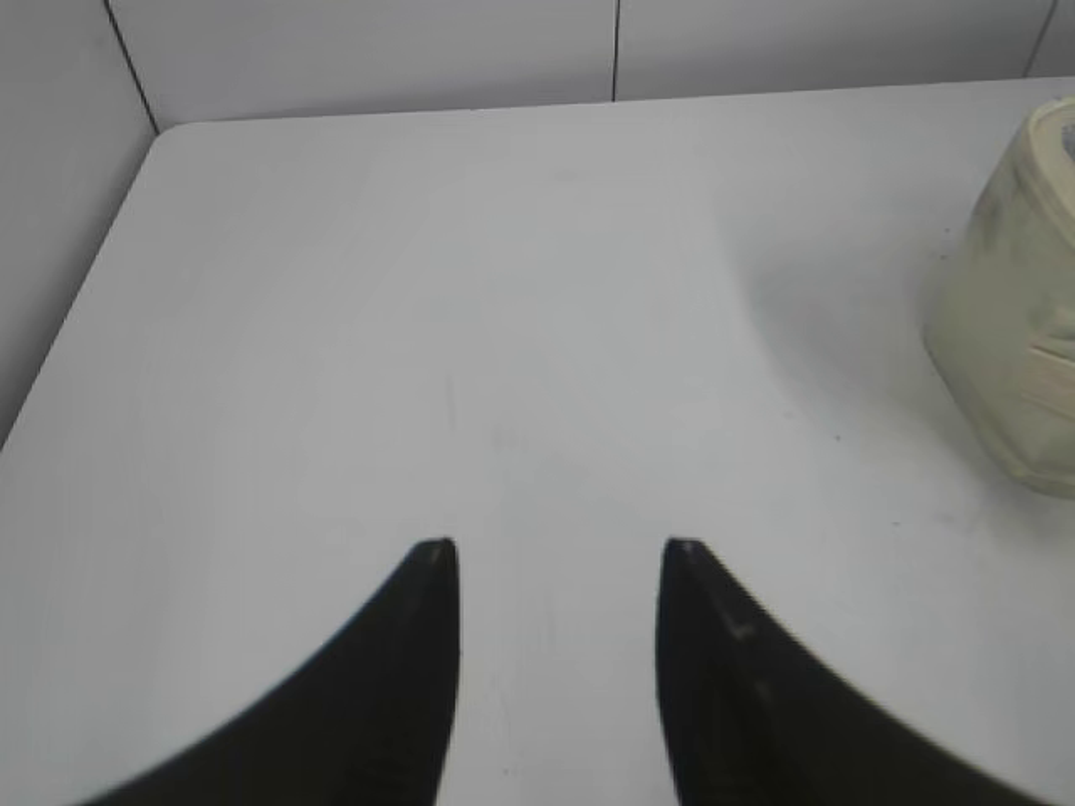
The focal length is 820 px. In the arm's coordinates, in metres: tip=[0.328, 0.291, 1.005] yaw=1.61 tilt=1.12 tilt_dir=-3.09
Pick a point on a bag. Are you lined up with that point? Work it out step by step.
Bag: pixel (1015, 318)
Spot straight below the gripper: below the image
Error right in the image ≈ 0.209 m
Error up in the image ≈ 0.222 m
Image right, in the arm's axes = (cos(yaw), sin(yaw)) = (cos(1.61), sin(1.61)) = (-0.039, 0.999)
Image up, in the arm's axes = (-sin(yaw), cos(yaw)) = (-0.999, -0.039)
Move = error right · image right + error up · image up = 0.209 · (-0.039, 0.999) + 0.222 · (-0.999, -0.039) = (-0.230, 0.200) m
Target = tip + move = (0.328, 0.291) + (-0.230, 0.200) = (0.098, 0.491) m
Distance to move = √((-0.230)² + 0.200²) = 0.305 m
Lined up (within 0.02 m)? 0.305 ≥ 0.02, so no
